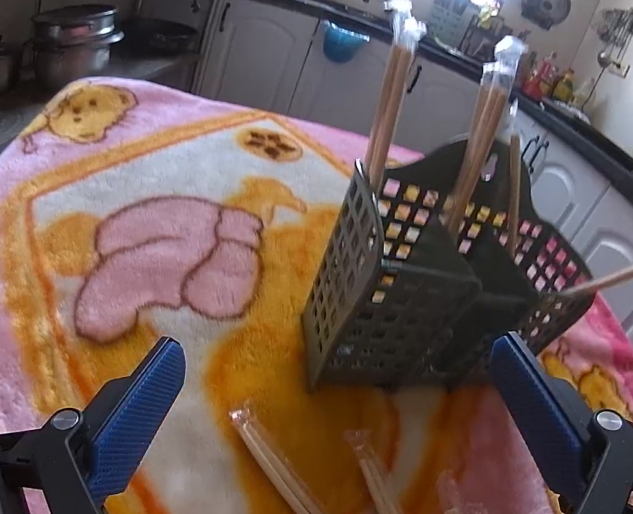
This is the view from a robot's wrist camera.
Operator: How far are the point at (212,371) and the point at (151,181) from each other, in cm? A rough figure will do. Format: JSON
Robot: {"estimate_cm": 21}
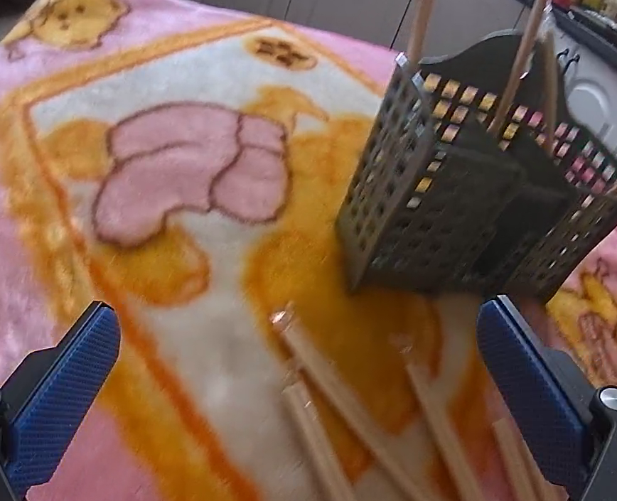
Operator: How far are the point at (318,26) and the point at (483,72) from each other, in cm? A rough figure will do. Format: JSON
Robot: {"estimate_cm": 138}
